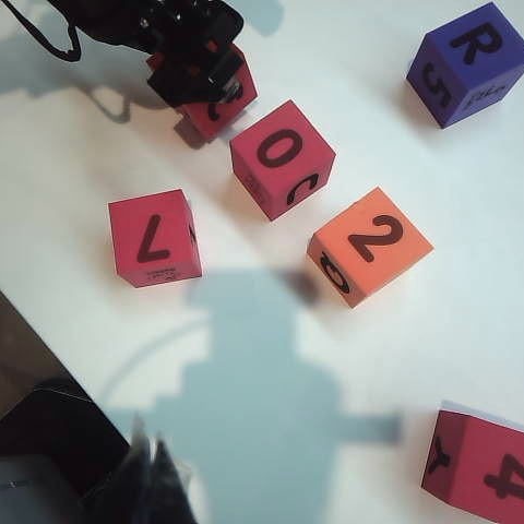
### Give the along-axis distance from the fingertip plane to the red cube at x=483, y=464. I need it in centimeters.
11.2 cm

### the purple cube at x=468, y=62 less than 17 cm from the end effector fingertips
no

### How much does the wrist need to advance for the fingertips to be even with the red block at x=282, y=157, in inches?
9.9 in

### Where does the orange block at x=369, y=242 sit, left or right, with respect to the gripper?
right

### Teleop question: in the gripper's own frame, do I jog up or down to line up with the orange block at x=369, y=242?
down

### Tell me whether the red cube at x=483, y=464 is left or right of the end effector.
right

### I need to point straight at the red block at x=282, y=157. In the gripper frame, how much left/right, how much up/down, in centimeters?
right 5.9 cm, then down 3.1 cm

